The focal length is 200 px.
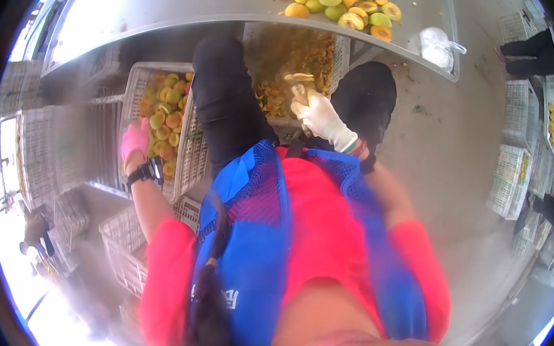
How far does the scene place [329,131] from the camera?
356 millimetres

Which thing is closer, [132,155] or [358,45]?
[132,155]

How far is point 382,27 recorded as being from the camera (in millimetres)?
354

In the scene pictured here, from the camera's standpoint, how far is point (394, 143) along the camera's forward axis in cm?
87.6

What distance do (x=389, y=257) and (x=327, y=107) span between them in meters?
0.278

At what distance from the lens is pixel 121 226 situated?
61.7 cm

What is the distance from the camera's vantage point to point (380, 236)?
240 millimetres

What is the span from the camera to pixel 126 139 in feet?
1.241

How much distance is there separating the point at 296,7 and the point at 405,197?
1.069 metres

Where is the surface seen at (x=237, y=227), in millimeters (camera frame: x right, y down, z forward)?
(-48, 65, 232)

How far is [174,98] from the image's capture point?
2.231ft

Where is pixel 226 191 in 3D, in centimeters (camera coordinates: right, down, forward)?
(-9.0, 3.3, 34.9)

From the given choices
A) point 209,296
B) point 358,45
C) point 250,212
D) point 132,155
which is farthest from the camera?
point 358,45

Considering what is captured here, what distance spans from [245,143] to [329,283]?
35.2 cm

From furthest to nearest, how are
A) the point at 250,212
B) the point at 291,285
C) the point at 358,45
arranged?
the point at 358,45
the point at 250,212
the point at 291,285

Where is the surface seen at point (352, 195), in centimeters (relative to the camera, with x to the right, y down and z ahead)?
(12.6, 3.8, 31.3)

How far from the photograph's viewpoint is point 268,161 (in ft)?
1.211

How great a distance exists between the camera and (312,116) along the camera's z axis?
358 millimetres

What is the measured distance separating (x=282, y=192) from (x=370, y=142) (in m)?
0.303

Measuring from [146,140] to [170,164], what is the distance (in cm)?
42.6

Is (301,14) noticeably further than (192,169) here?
No

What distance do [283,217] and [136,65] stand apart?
86.3cm
